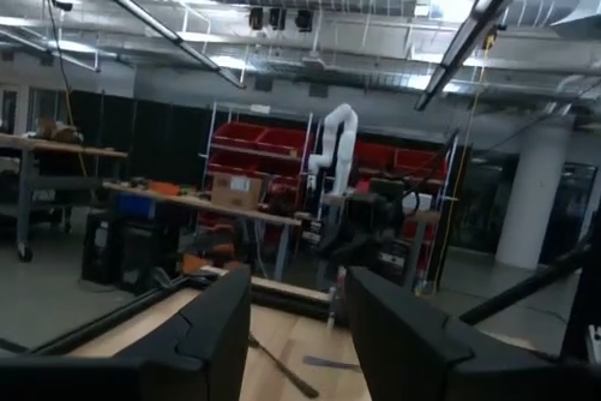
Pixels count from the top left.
> Looking at this frame, how far are the fingertips from the thin dark metal utensil near (308, 390)? [mm] Digits only.
448
